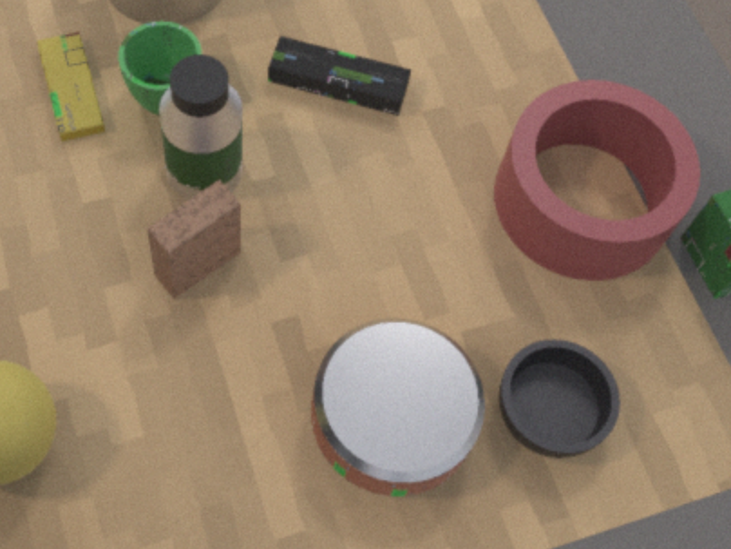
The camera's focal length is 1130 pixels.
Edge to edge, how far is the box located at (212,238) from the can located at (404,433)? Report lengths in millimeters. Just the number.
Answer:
80
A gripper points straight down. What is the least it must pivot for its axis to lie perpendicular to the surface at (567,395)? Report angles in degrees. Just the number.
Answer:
0
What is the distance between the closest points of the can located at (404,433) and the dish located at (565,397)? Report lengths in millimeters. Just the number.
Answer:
11
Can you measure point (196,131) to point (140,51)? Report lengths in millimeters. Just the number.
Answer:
102
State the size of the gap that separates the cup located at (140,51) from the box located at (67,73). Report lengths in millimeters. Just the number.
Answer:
20
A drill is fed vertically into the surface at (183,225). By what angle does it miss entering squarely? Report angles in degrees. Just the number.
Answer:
1
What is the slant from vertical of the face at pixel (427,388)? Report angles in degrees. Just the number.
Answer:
90
